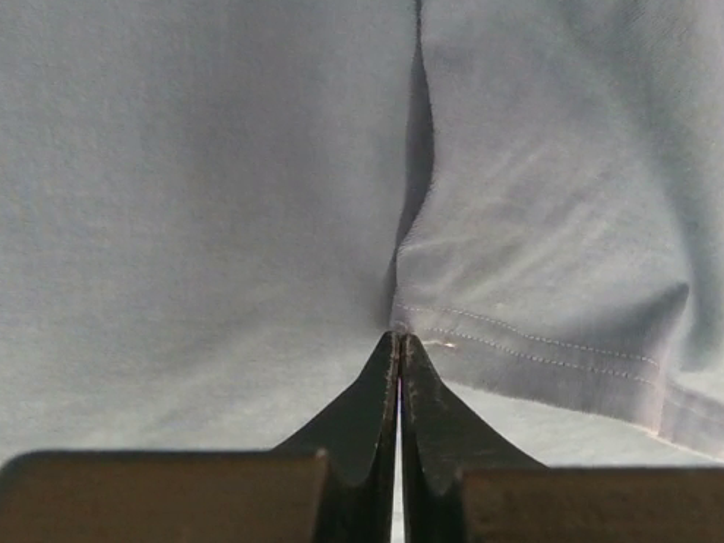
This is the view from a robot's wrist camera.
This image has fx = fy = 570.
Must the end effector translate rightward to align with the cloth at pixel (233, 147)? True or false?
False.
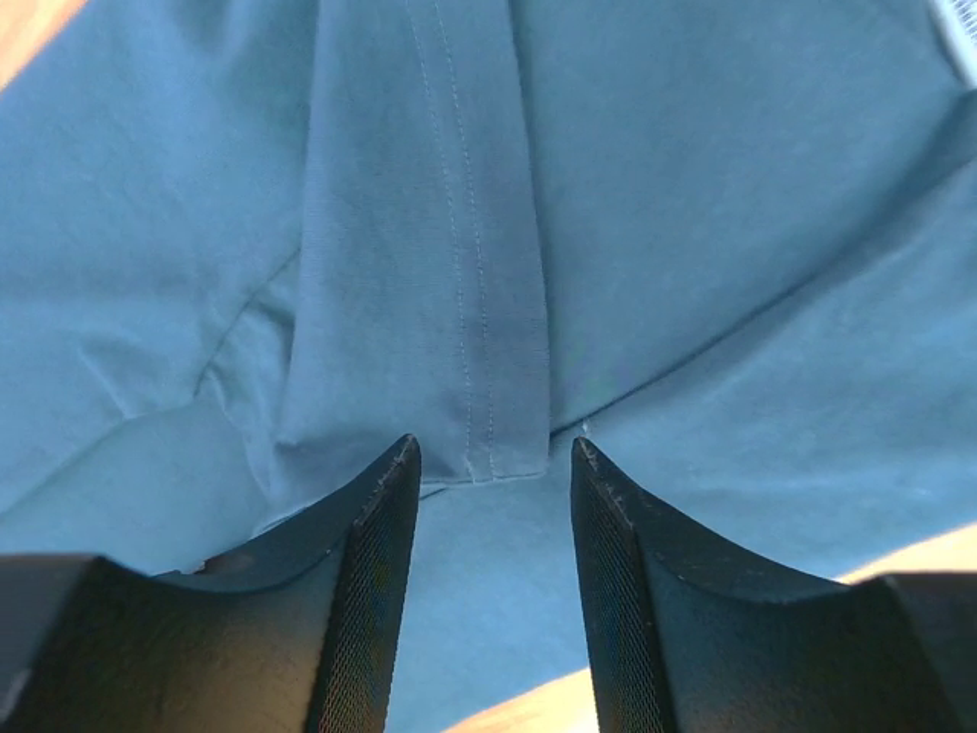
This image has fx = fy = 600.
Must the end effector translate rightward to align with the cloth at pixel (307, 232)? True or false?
False.
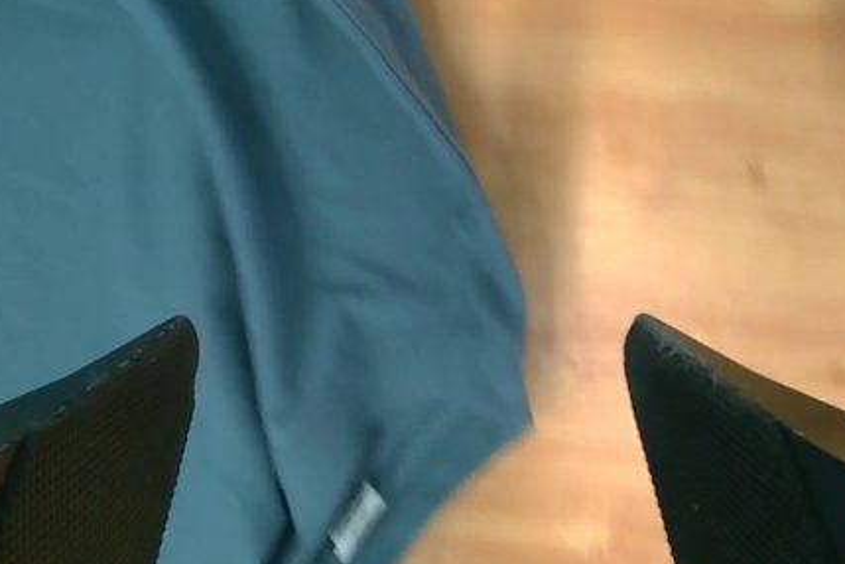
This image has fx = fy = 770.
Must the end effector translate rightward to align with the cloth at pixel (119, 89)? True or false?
False.
